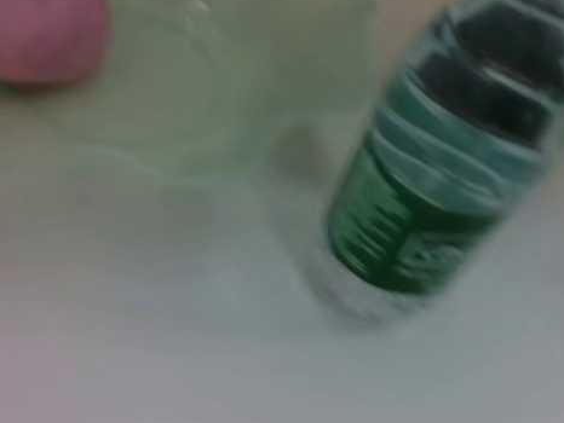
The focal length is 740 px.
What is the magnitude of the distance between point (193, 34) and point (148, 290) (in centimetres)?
14.9

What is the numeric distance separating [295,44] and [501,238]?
13.8cm

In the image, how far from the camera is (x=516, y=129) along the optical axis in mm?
217

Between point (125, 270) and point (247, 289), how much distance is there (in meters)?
0.048

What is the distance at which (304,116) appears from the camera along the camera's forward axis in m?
0.357

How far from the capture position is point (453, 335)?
301 millimetres

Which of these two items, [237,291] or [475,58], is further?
[237,291]

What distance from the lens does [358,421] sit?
26.9 centimetres

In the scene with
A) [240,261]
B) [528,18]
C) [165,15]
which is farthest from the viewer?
[165,15]

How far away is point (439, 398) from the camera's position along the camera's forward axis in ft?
0.926

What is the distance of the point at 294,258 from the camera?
1.005 feet

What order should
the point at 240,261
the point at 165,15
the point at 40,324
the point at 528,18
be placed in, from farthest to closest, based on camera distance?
the point at 165,15 > the point at 240,261 > the point at 40,324 > the point at 528,18

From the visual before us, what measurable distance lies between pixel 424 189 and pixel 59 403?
139 mm

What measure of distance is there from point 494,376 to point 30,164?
0.206 metres

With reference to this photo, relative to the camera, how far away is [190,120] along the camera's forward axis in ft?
1.110

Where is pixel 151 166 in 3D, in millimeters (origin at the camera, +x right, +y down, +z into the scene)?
(-56, -19, 317)

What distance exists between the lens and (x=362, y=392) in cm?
27.6

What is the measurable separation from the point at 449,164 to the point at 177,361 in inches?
4.72

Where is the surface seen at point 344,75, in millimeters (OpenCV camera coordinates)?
(30, -66, 356)

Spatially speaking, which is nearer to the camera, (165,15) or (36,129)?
(36,129)

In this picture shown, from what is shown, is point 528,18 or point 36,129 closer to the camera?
point 528,18

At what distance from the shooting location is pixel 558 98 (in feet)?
0.704

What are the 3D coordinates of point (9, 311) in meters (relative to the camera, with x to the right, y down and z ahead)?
(-0.096, 0.035, 0.265)
